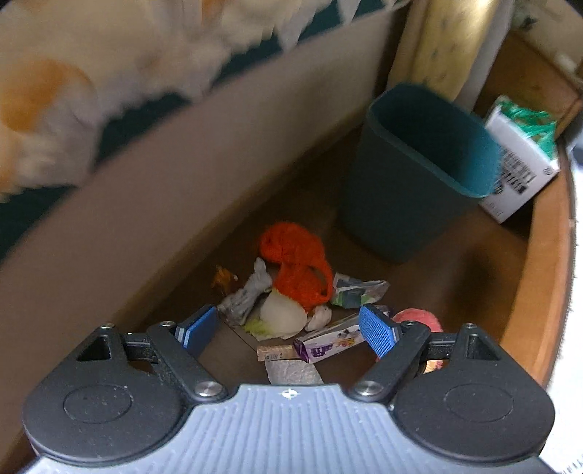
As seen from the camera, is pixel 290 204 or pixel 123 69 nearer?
pixel 123 69

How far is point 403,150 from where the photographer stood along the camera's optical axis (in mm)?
316

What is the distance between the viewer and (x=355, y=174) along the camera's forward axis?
1.358 feet

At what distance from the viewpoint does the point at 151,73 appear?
0.18 metres

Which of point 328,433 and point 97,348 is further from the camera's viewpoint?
point 97,348

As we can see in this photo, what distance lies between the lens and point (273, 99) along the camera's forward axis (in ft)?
1.33

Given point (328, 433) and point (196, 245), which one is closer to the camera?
point (328, 433)

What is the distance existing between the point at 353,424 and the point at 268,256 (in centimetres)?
44.5

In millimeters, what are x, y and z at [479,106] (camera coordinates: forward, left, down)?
(521, -492, -351)

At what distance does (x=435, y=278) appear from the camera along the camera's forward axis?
53.7cm

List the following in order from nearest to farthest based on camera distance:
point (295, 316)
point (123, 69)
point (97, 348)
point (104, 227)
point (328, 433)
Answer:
1. point (328, 433)
2. point (97, 348)
3. point (123, 69)
4. point (104, 227)
5. point (295, 316)

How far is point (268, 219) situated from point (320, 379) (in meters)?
0.33

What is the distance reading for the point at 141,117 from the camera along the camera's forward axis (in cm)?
23.2

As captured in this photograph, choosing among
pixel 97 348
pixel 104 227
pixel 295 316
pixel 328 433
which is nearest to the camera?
pixel 328 433

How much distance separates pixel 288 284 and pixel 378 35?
0.57 meters

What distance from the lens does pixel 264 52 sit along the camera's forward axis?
0.29m

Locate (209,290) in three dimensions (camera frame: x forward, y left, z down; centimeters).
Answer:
(49.9, 15.9, 9.7)

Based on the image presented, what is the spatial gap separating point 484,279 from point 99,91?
2.530 ft

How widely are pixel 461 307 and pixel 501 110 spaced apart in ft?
1.56

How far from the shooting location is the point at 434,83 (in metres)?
0.47

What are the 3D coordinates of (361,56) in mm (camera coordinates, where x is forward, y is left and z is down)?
(484, -152, -404)

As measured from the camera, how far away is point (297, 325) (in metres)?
0.45

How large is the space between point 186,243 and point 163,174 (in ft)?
0.60
